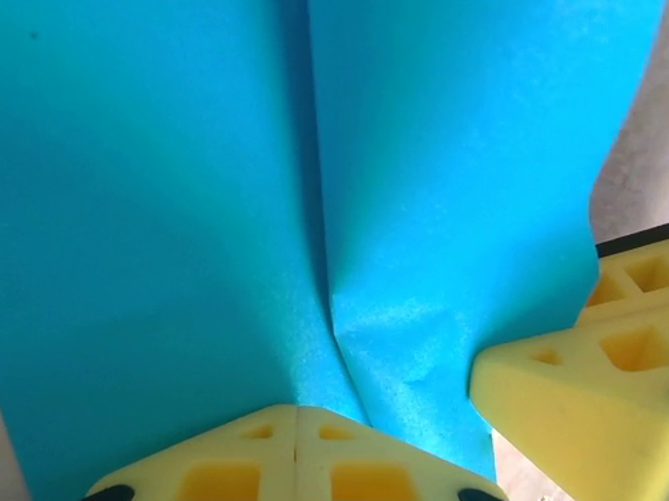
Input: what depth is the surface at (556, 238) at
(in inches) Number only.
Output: 3.8
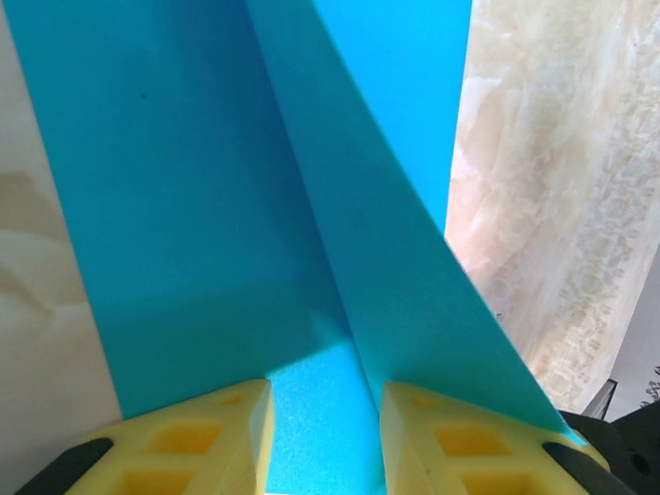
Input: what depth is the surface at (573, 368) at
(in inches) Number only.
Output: 13.6
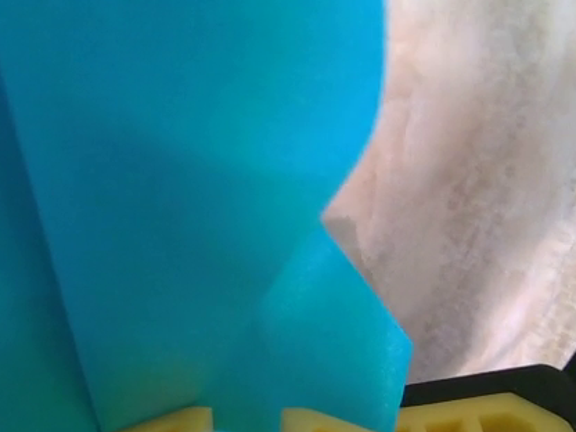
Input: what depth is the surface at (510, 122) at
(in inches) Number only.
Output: 6.1
